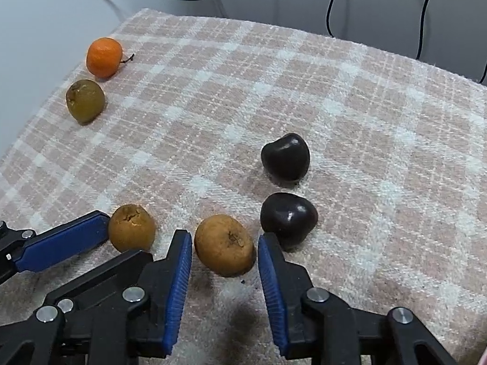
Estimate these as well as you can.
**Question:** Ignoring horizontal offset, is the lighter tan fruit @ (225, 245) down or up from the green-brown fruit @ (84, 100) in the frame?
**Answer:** Down.

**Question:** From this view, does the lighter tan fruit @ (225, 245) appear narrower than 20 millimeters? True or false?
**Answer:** False.

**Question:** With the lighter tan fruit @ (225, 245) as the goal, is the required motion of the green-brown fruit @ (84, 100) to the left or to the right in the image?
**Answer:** Right.

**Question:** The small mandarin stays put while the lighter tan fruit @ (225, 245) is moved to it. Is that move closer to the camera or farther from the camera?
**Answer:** Farther.

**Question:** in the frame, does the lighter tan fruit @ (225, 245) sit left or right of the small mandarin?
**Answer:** Right.

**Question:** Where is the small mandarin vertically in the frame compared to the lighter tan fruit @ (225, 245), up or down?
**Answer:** Up.

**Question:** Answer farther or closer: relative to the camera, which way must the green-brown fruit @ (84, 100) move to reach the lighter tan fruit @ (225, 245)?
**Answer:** Closer.

